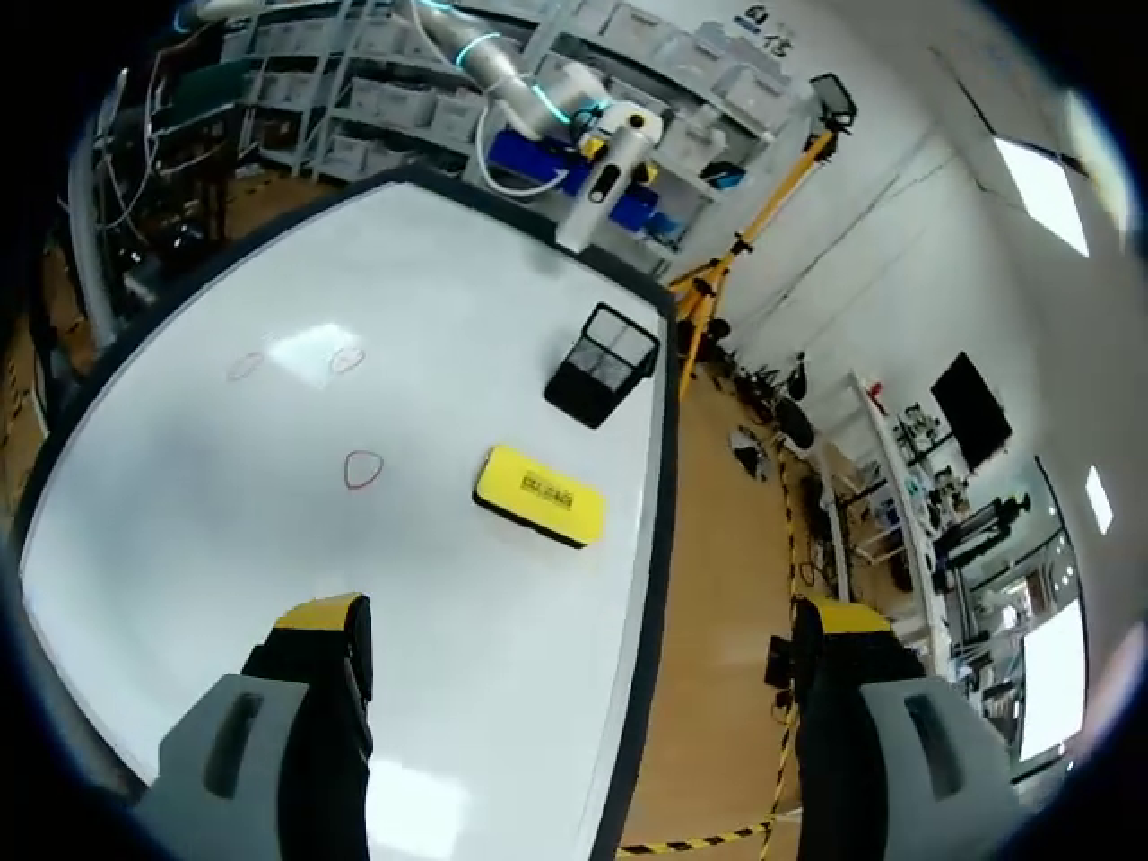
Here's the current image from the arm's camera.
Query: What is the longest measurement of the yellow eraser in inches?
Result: 4.2
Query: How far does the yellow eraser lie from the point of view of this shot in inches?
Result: 11.7
